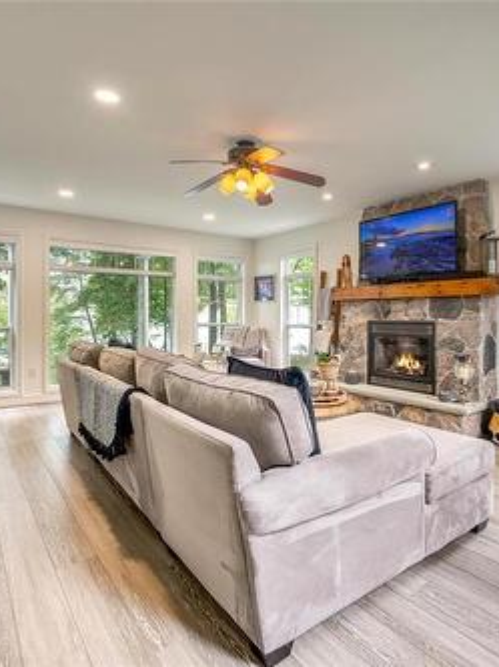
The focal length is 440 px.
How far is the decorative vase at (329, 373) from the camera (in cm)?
387.3
